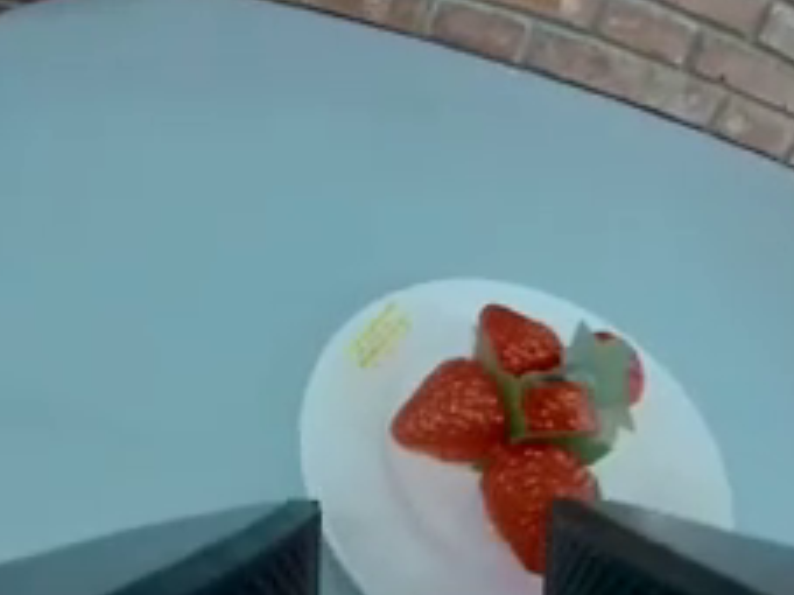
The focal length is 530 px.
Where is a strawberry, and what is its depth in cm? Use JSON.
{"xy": [522, 484], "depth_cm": 13.4}
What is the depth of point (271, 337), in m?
0.19
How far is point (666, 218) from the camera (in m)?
0.37
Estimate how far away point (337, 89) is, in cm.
38.1
